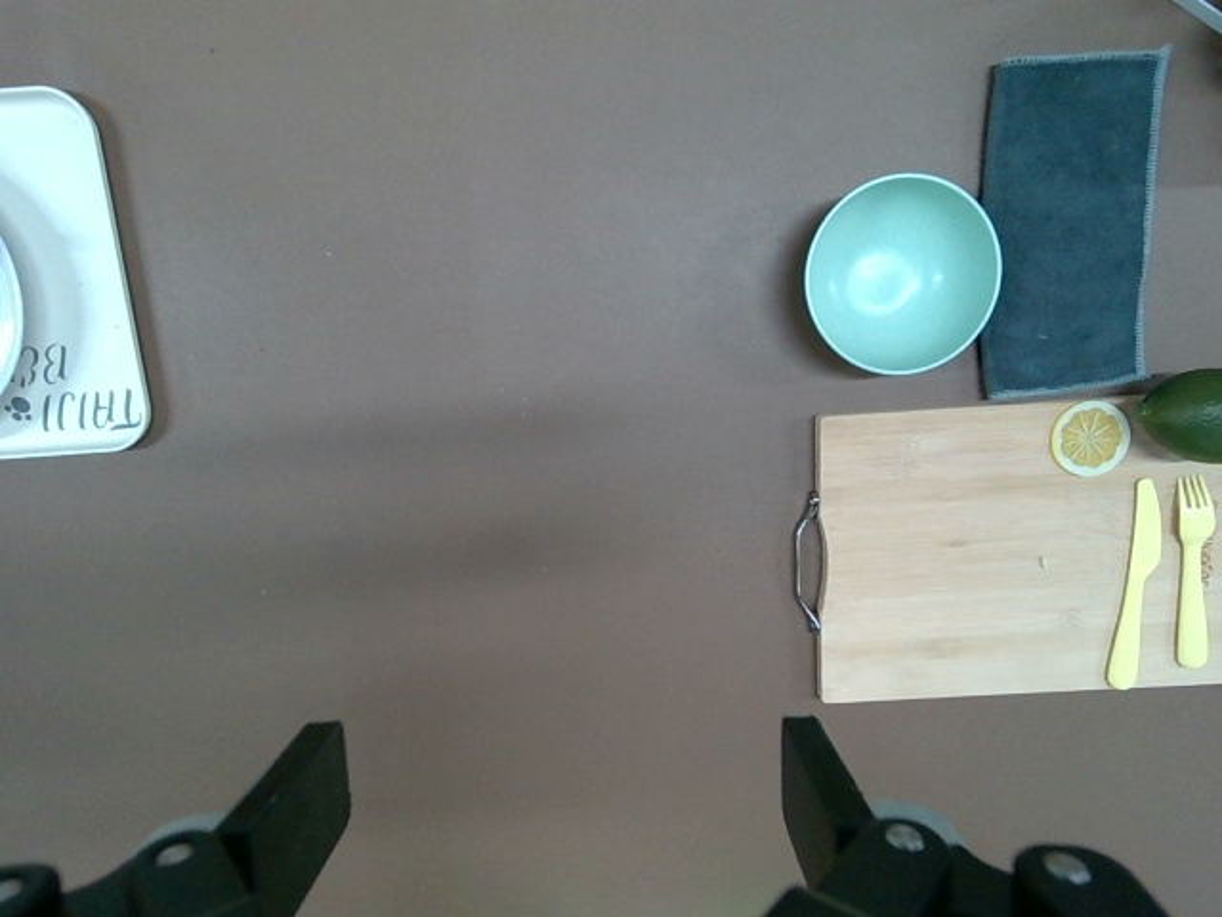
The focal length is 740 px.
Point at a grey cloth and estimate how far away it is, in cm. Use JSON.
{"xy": [1072, 144], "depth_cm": 52.8}
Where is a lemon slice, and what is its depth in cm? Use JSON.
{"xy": [1093, 434], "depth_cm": 55.5}
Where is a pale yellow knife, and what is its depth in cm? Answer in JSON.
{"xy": [1148, 526], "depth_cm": 57.0}
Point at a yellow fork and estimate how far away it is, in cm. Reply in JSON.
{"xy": [1194, 501], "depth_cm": 56.3}
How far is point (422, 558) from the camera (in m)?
0.594
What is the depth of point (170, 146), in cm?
54.1
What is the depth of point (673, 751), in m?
0.622
